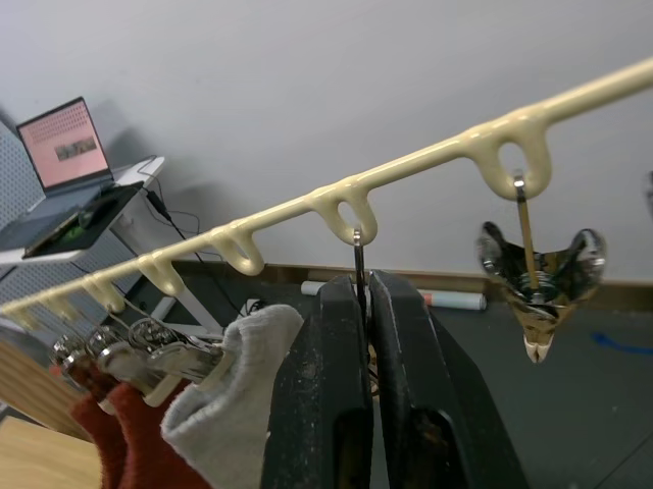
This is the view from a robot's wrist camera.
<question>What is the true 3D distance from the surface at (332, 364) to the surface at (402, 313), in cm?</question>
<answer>2 centimeters</answer>
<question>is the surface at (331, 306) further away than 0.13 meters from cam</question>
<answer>No</answer>
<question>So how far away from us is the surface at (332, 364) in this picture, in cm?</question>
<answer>7 centimeters</answer>
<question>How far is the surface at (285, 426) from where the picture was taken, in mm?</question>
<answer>60 millimeters</answer>
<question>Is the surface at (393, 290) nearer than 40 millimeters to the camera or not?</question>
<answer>No</answer>
